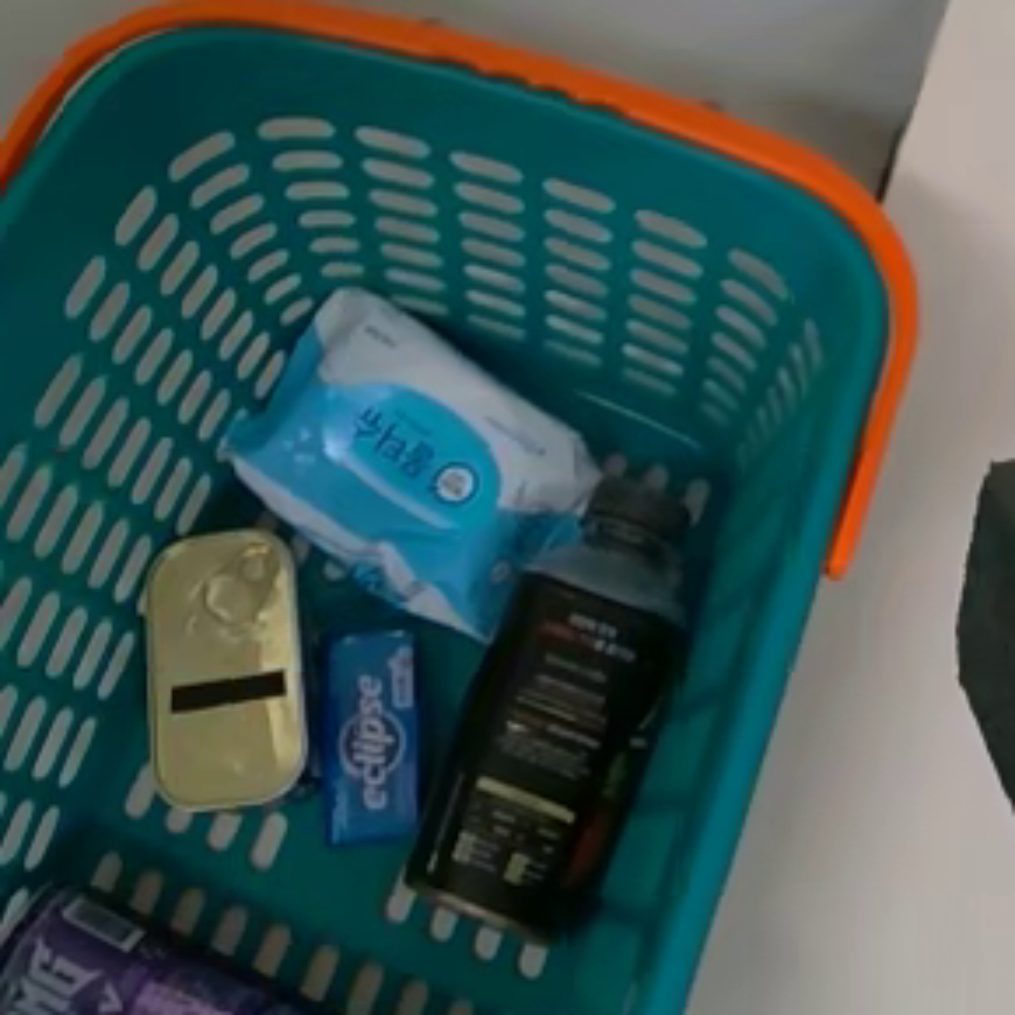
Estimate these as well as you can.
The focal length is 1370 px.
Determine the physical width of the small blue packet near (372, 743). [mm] For the small blue packet near (372, 743), the width is 33 millimetres.
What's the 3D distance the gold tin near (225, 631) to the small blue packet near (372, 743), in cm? Going straight from the gold tin near (225, 631) to the small blue packet near (372, 743) covers 6.9 centimetres.
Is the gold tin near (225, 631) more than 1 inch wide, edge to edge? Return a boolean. True
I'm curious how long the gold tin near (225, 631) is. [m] End to end, the gold tin near (225, 631) spans about 0.102 metres.
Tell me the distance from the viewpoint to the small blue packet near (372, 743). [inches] From the viewpoint of this photo, the small blue packet near (372, 743) is 20.2 inches away.
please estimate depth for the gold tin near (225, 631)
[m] Looking through the camera, the gold tin near (225, 631) is about 0.506 metres away.
